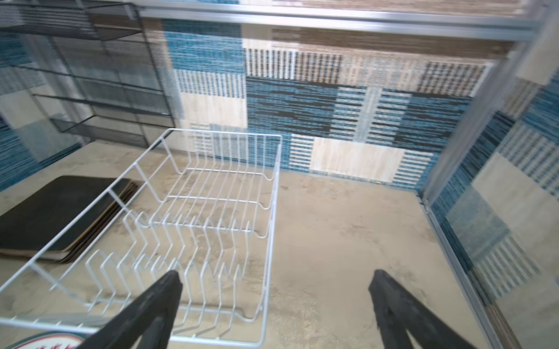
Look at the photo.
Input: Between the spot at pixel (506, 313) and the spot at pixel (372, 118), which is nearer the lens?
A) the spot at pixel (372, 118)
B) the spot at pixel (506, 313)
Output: B
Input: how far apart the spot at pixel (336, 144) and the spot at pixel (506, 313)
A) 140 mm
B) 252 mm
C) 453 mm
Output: C
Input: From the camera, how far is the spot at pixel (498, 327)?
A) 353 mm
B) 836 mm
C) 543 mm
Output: A
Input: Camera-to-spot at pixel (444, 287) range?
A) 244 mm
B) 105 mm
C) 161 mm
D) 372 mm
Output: D
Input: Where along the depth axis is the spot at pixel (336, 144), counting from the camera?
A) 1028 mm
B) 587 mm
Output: B
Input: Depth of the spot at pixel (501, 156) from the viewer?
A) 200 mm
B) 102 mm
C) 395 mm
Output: C
